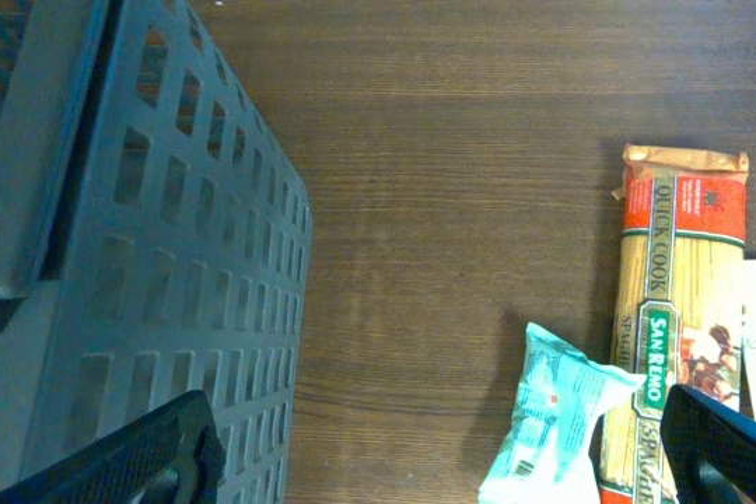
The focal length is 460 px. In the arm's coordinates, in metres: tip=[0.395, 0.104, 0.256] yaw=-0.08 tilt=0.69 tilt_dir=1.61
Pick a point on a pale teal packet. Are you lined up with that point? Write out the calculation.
Pale teal packet: at (571, 387)
Going straight down, the gripper lands at: (474, 375)
Offset right in the picture ≈ 0.068 m
Offset up in the picture ≈ -0.007 m
Picture right, in the arm's axes = (cos(yaw), sin(yaw)) = (cos(-0.08), sin(-0.08)) = (0.997, -0.080)
Picture up, in the arm's axes = (-sin(yaw), cos(yaw)) = (0.080, 0.997)
Move = offset right × picture right + offset up × picture up = 0.068 × (0.997, -0.080) + (-0.007) × (0.080, 0.997) = (0.067, -0.012) m
Goal = tip + move = (0.395, 0.104) + (0.067, -0.012) = (0.462, 0.092) m
Distance to move = √(0.067² + (-0.012)²) = 0.068 m
Lined up (within 0.02 m)? 0.068 ≥ 0.02, so no
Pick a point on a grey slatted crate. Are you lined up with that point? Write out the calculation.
Grey slatted crate: at (164, 315)
Going straight down, the gripper lands at: (474, 375)
Offset right in the picture ≈ -0.109 m
Offset up in the picture ≈ 0.026 m
Picture right, in the arm's axes = (cos(yaw), sin(yaw)) = (cos(-0.08), sin(-0.08)) = (0.997, -0.080)
Picture up, in the arm's axes = (-sin(yaw), cos(yaw)) = (0.080, 0.997)
Move = offset right × picture right + offset up × picture up = -0.109 × (0.997, -0.080) + 0.026 × (0.080, 0.997) = (-0.107, 0.035) m
Goal = tip + move = (0.395, 0.104) + (-0.107, 0.035) = (0.288, 0.139) m
Distance to move = √((-0.107)² + 0.035²) = 0.113 m
Lined up (within 0.02 m)? 0.113 ≥ 0.02, so no
